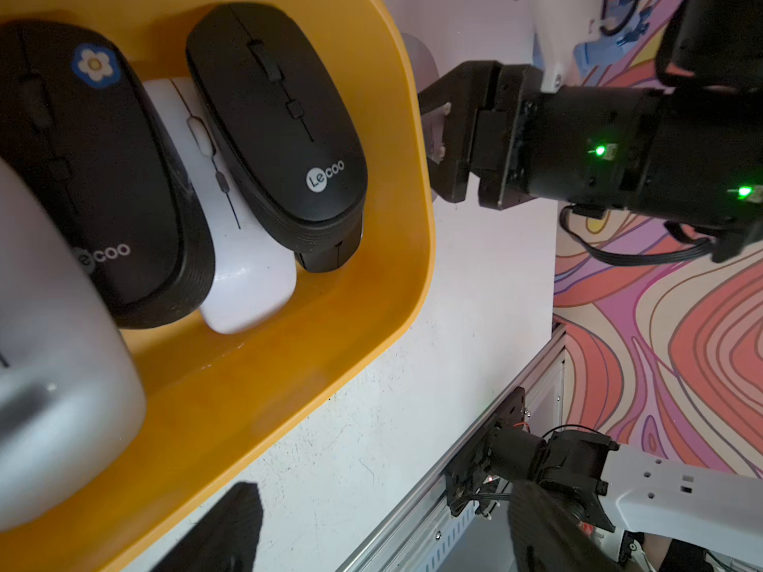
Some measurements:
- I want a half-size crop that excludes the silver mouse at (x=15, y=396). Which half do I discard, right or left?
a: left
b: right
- a: left
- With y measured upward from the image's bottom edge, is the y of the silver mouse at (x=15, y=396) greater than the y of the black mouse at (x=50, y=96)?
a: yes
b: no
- b: no
